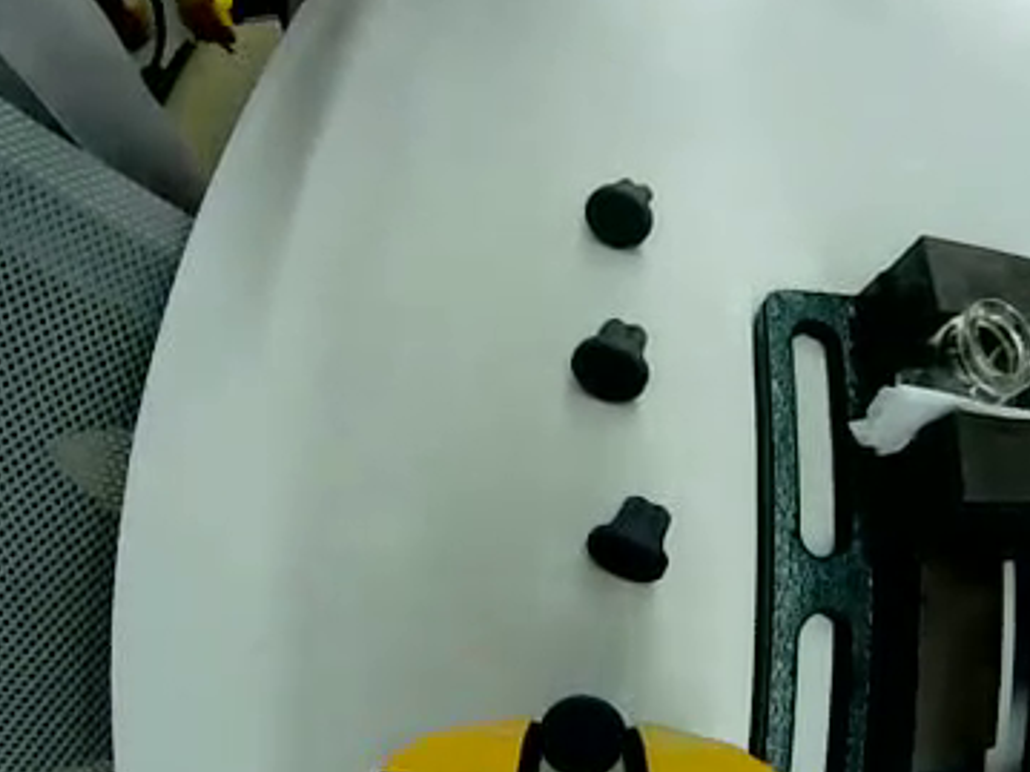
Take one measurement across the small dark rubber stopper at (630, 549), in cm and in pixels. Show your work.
True size ≈ 1.9 cm
Edges: (609, 571), (668, 512)
Size in pixels = √((668 - 609)² + (571 - 512)²) = 83 px
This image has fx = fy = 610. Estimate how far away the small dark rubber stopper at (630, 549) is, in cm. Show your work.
Depth = focal length × true size / size in pixels = 610 × 1.9 / 83 = 14.0 cm
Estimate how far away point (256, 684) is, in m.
0.136
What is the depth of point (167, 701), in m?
0.134
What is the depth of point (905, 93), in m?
0.182
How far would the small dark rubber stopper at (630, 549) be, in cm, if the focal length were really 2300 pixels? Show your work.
Depth = focal length × true size / size in pixels = 2300 × 1.9 / 83 = 52.7 cm
